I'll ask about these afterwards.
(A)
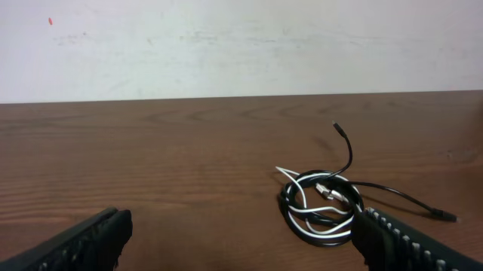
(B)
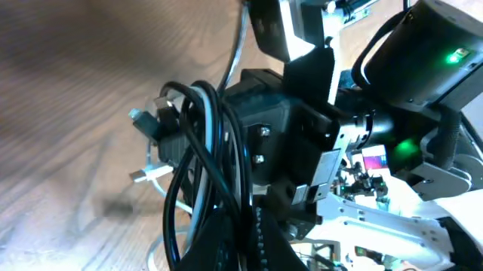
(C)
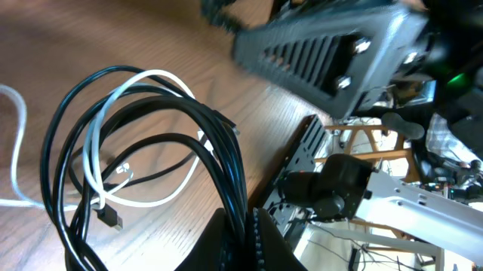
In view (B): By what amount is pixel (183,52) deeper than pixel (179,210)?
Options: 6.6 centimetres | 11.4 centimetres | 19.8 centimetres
6.6 centimetres

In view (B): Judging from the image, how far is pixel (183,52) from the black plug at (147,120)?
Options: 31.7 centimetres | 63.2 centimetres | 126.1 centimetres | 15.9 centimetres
31.7 centimetres

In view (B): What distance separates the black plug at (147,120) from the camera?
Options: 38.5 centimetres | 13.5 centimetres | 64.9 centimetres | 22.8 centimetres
13.5 centimetres

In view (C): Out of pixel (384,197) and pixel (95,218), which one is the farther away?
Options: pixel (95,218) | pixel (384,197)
pixel (384,197)

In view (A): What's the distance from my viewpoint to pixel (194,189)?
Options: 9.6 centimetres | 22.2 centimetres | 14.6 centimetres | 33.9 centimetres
33.9 centimetres

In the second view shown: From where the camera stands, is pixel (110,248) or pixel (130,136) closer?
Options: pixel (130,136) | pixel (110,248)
pixel (110,248)

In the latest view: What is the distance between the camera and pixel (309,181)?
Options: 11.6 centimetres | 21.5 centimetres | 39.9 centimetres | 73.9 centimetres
39.9 centimetres

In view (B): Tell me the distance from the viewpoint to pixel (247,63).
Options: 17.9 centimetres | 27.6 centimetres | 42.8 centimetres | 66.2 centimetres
66.2 centimetres

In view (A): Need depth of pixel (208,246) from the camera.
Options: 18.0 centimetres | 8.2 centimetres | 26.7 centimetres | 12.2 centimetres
26.7 centimetres

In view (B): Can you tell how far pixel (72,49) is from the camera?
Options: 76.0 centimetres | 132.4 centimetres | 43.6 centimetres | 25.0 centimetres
25.0 centimetres

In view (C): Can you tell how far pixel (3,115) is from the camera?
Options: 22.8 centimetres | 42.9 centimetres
22.8 centimetres

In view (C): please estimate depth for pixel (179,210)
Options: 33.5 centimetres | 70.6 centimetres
33.5 centimetres

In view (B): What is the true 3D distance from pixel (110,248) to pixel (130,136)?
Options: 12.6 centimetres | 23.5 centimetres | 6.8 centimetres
12.6 centimetres

